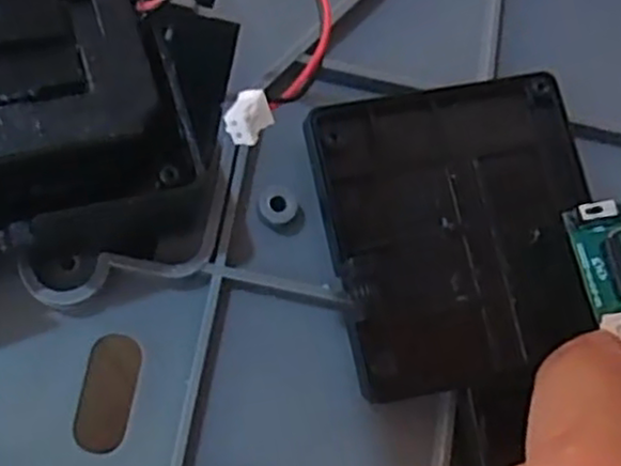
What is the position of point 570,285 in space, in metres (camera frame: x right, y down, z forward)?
(0.052, 0.011, 0.154)

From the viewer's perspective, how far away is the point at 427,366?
0.144 metres

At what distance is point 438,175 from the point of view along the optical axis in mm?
155

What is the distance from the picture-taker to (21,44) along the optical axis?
126 millimetres

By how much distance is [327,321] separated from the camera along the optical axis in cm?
15.0

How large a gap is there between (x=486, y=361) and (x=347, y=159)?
48 mm

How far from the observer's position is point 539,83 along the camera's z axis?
0.159 m

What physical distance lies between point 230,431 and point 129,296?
0.033 meters

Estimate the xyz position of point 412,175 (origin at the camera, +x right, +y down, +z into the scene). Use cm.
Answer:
(2.1, -1.2, 15.4)

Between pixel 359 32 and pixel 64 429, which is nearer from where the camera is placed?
pixel 64 429

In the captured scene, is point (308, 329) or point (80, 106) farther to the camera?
point (308, 329)

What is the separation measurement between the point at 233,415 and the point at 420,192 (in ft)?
0.193

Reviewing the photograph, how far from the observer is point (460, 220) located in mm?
153

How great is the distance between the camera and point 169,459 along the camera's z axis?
0.136 meters

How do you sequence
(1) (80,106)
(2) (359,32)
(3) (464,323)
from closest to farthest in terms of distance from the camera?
(1) (80,106), (3) (464,323), (2) (359,32)

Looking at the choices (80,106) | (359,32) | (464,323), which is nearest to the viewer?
(80,106)

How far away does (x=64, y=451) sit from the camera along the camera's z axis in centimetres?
13.4

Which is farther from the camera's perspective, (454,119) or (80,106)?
(454,119)

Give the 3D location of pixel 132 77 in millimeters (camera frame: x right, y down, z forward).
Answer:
(-33, -29, 131)

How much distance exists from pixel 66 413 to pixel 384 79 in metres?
0.096

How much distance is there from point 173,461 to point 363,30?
0.336 ft

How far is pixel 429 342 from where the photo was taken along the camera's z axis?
146mm
